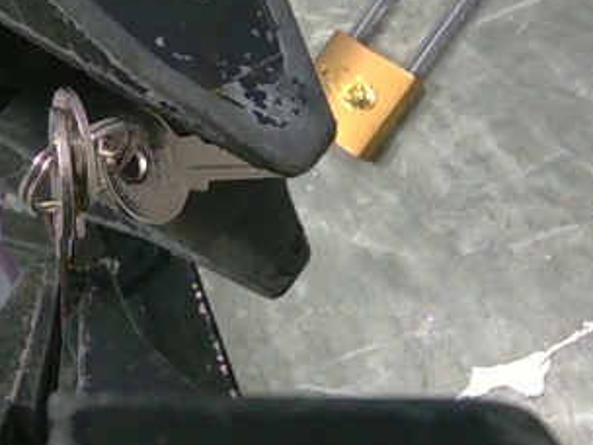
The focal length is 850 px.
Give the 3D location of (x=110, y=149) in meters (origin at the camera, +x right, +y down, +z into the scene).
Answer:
(-0.034, -0.013, 0.152)

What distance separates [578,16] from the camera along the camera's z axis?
0.38 meters

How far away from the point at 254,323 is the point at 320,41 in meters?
0.15

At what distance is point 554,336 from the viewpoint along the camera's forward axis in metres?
0.36

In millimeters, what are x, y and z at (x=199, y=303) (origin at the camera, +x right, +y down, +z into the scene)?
(-54, 44, 465)

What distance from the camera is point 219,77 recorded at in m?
0.13

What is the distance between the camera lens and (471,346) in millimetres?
377

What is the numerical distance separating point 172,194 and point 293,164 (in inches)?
1.39

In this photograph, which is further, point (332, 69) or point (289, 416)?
point (332, 69)

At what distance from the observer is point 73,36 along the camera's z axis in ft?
0.42

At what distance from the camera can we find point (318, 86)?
0.14 m

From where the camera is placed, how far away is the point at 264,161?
12.9 centimetres

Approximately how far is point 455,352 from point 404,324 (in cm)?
2.6

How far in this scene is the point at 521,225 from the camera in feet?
1.23

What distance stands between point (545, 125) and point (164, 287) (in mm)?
217

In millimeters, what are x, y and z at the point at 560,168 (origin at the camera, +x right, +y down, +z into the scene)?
(103, -23, 373)

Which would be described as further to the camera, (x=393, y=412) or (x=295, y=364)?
(x=295, y=364)

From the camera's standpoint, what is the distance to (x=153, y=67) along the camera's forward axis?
130 millimetres

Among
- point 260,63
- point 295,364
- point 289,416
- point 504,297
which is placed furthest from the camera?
point 295,364

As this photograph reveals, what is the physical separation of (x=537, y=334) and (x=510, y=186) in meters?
0.06

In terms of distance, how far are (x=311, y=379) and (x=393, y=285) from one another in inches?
2.35

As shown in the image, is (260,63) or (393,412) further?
(260,63)

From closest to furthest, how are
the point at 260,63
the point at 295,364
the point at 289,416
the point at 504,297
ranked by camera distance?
1. the point at 289,416
2. the point at 260,63
3. the point at 504,297
4. the point at 295,364
